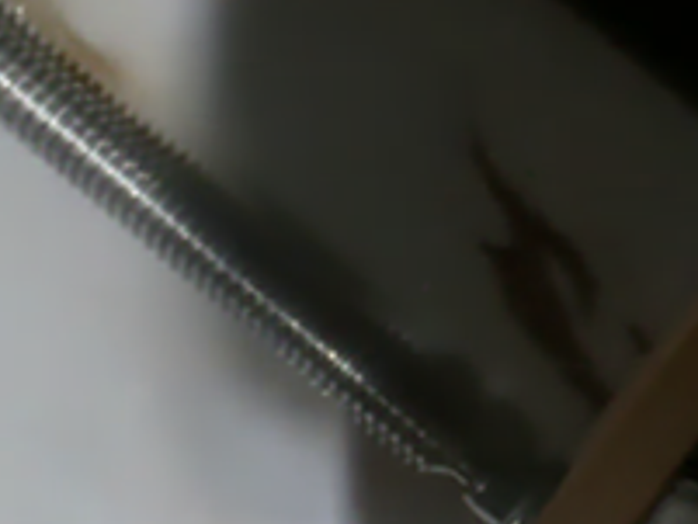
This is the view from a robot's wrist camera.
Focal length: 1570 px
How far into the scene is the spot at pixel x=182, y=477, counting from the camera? 30.9 cm.
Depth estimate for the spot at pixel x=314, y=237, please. Maybe 30.8 cm.
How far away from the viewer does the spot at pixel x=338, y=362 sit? I'd say 29.7 cm.
